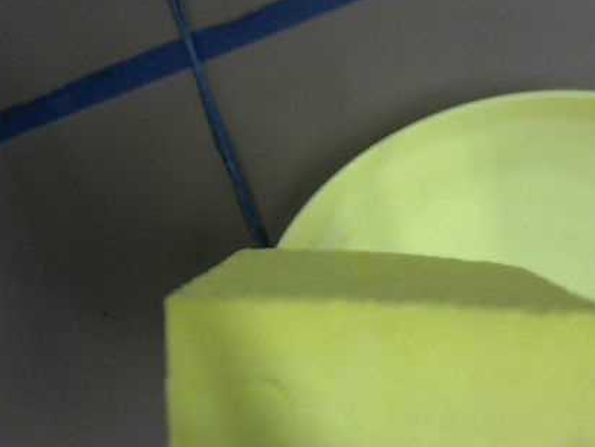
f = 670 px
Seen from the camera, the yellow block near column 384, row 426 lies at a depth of 0.091 meters.
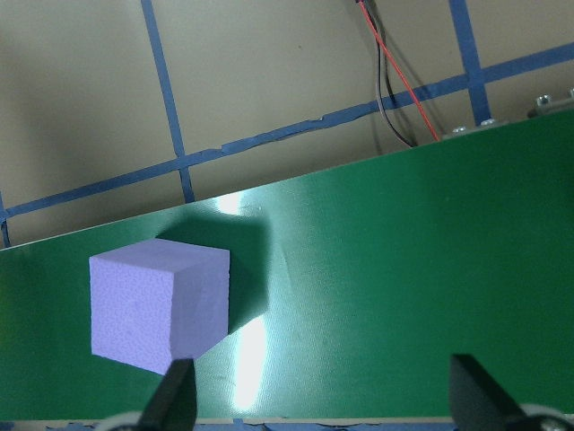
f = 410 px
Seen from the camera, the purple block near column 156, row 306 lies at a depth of 0.231 meters.
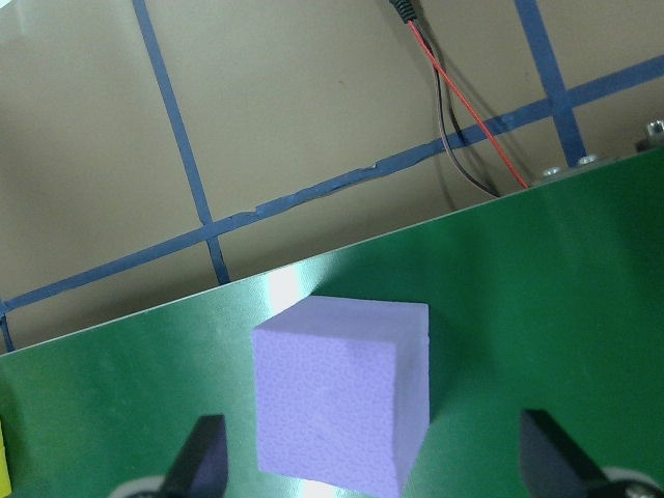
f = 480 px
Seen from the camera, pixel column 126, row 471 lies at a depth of 0.300 meters.
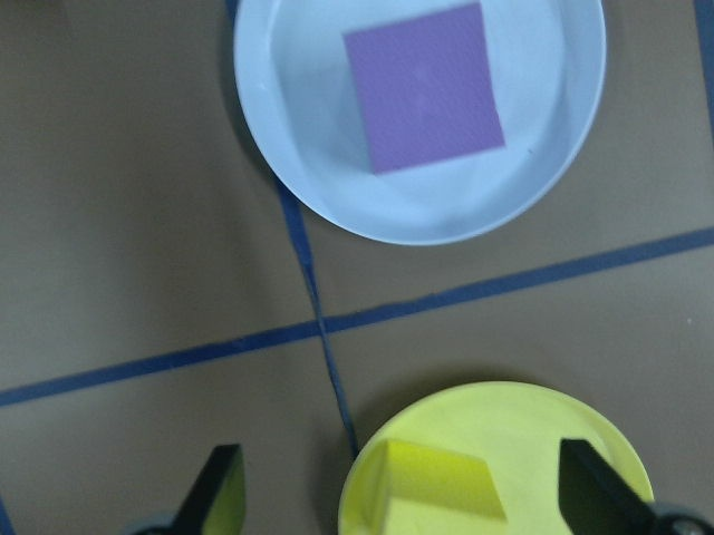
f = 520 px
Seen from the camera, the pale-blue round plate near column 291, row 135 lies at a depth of 0.285 meters.
